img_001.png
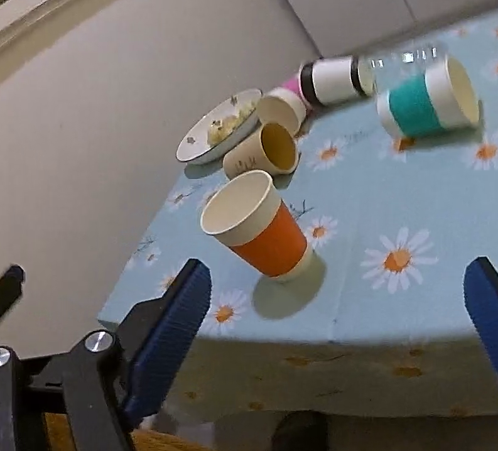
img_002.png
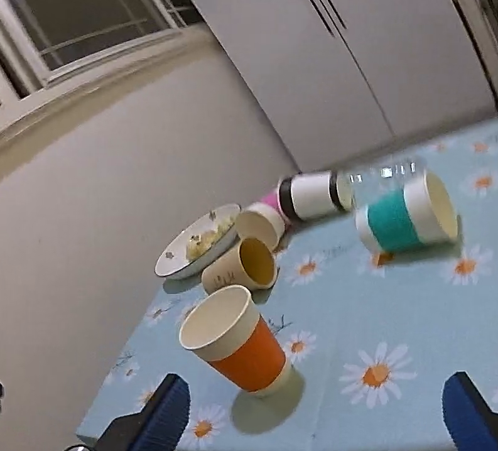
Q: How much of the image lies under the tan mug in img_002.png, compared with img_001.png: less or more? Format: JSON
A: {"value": "less"}
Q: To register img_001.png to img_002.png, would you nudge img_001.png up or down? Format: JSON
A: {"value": "down"}
